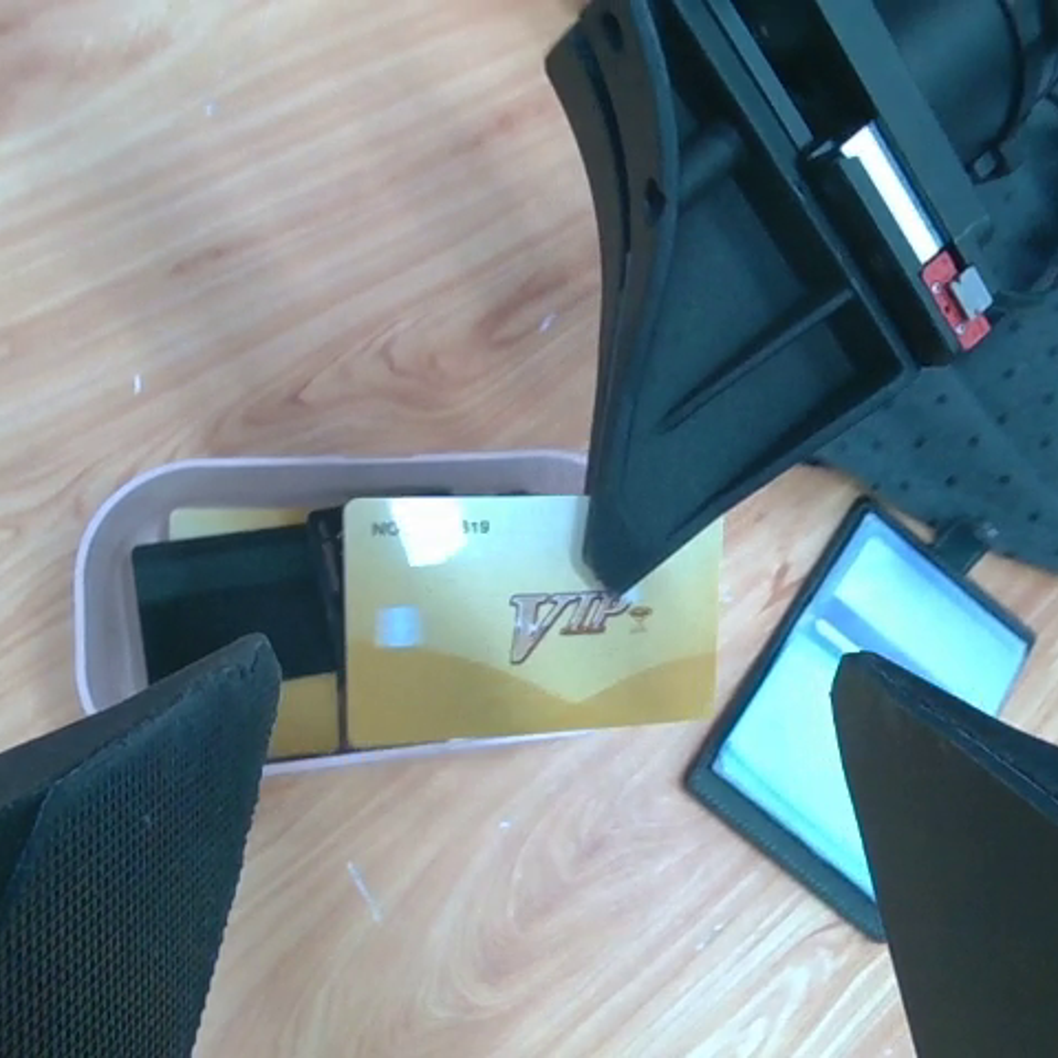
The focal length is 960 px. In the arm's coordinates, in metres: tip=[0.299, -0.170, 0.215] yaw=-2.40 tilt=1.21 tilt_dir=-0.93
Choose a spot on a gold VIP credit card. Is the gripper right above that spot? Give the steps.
Gold VIP credit card: at (499, 651)
Where the gripper would land: (474, 714)
Offset right in the picture ≈ 0.004 m
Offset up in the picture ≈ 0.013 m
Picture right, in the arm's axes = (cos(yaw), sin(yaw)) = (cos(-2.40), sin(-2.40)) = (-0.737, -0.675)
Picture up, in the arm's axes = (-sin(yaw), cos(yaw)) = (0.675, -0.737)
Move = offset right × picture right + offset up × picture up = 0.004 × (-0.737, -0.675) + 0.013 × (0.675, -0.737) = (0.006, -0.012) m
New position = tip + move = (0.299, -0.170) + (0.006, -0.012) = (0.305, -0.182) m
Distance to move = √(0.006² + (-0.012)²) = 0.013 m
Lined up (within 0.02 m)? 0.013 < 0.02, so yes
